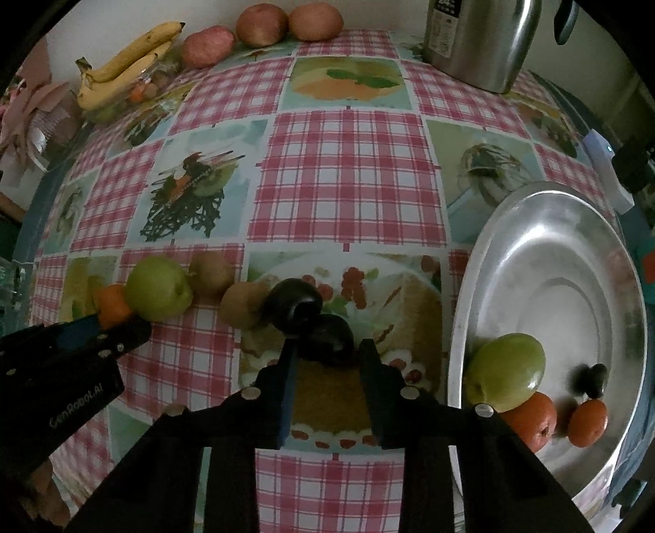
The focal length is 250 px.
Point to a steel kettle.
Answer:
[479, 41]

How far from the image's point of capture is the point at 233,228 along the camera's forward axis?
0.15 meters

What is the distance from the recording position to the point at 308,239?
5.67 inches

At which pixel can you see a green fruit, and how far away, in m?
[508,371], 0.087 m

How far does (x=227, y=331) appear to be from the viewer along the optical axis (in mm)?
135

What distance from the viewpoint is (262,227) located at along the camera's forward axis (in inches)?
5.85

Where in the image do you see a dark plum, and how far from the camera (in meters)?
(329,338), 0.110 meters

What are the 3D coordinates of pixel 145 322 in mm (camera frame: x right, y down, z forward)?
(-112, 25, 125)

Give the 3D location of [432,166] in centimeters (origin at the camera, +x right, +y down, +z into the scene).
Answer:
(7.4, -8.0, 15.1)

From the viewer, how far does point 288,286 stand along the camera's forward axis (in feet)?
0.38

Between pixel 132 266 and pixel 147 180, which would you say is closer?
pixel 132 266

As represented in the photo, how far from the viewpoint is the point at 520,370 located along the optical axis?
0.09m

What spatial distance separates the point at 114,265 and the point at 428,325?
23.8 centimetres

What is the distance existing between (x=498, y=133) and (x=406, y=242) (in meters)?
0.15

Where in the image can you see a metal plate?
(573,245)

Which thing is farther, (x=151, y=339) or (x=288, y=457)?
(x=151, y=339)

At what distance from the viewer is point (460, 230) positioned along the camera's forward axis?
0.14 m

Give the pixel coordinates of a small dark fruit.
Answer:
(593,379)

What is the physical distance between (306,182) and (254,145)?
0.199 feet

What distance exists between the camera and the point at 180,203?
0.16 m

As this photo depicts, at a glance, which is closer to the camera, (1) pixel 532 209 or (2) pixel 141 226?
(1) pixel 532 209

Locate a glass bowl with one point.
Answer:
(154, 80)

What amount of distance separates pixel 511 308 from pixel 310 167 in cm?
15.8
